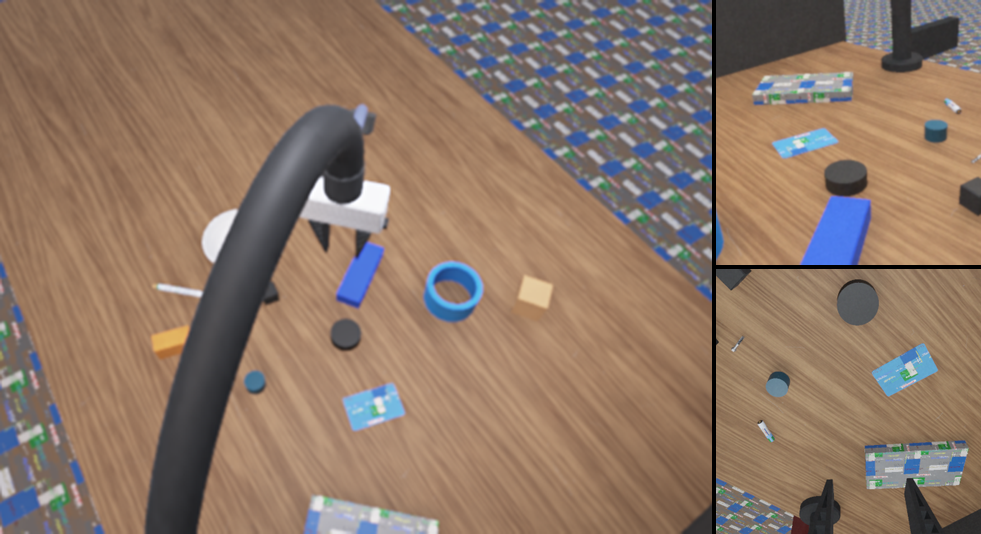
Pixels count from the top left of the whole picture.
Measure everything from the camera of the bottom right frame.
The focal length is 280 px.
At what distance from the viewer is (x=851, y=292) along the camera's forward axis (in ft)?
1.102

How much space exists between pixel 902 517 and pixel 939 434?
25.3 cm

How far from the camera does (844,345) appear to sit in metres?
0.396

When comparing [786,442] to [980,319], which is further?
[786,442]

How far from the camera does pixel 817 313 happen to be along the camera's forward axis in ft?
1.209

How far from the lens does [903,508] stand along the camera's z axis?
0.621 meters

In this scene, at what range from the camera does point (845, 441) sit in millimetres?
501

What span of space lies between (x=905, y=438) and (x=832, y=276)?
0.973ft

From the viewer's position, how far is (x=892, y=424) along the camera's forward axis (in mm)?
481

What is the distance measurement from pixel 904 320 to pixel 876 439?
0.219 m

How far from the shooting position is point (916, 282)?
0.349 meters

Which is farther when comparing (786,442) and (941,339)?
(786,442)

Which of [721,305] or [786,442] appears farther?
[786,442]

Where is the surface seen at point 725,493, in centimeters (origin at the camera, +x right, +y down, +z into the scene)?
(-70.1, 52.8, 157.2)

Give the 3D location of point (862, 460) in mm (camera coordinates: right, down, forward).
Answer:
(27, 113, 531)

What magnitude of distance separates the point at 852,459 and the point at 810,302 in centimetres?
29.9

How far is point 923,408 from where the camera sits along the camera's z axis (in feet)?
1.515
